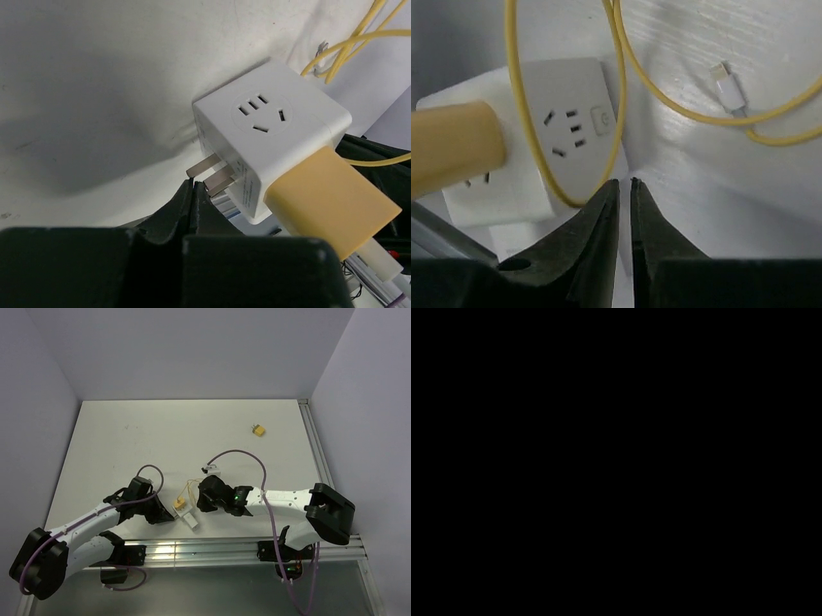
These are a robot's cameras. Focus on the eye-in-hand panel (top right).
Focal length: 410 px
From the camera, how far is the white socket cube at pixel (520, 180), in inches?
6.0 inches
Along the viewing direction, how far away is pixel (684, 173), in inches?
7.4 inches
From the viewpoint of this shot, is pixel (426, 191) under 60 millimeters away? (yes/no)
no
